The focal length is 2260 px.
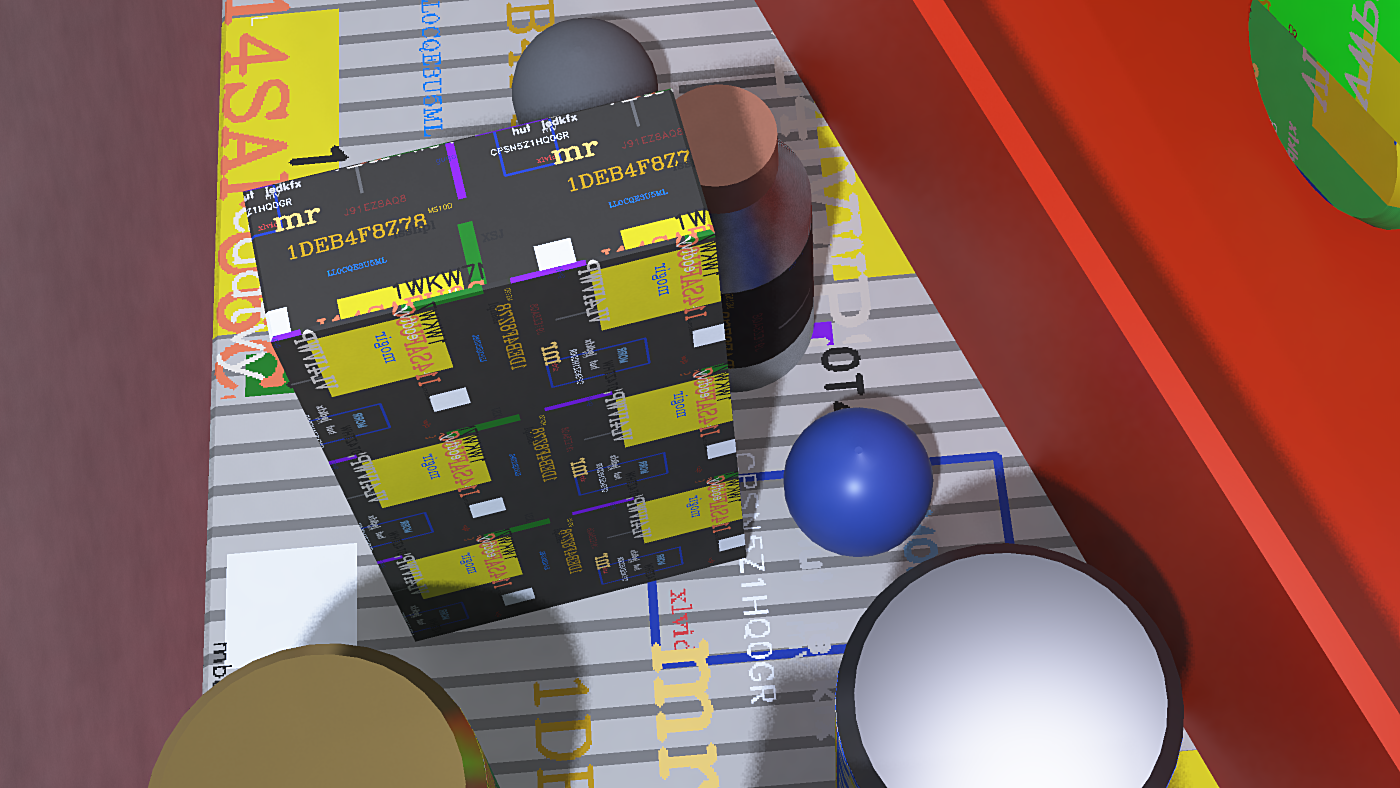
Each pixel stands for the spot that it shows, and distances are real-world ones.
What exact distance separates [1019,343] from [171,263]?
1.016 m

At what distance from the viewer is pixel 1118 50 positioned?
68.0cm

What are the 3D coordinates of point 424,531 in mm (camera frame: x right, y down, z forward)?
(-67, 33, 551)

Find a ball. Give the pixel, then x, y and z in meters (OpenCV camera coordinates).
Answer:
[858,482], at (0.041, 0.023, 0.583)

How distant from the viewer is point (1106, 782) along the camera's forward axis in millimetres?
471

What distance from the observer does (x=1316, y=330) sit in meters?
0.634

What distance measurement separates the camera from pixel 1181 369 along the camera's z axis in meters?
0.631

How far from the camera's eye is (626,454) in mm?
541

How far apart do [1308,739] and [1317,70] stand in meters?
0.202

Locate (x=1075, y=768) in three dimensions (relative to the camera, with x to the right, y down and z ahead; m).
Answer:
(0.078, 0.078, 0.472)

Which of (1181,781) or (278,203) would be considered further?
(1181,781)

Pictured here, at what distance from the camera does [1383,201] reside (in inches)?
24.00

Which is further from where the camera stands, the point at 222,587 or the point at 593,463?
the point at 222,587

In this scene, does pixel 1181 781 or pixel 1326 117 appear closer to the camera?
pixel 1181 781

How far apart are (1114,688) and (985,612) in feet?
0.104

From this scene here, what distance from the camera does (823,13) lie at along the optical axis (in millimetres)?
630

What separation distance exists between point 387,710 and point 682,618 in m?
0.138

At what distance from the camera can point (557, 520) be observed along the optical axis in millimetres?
564
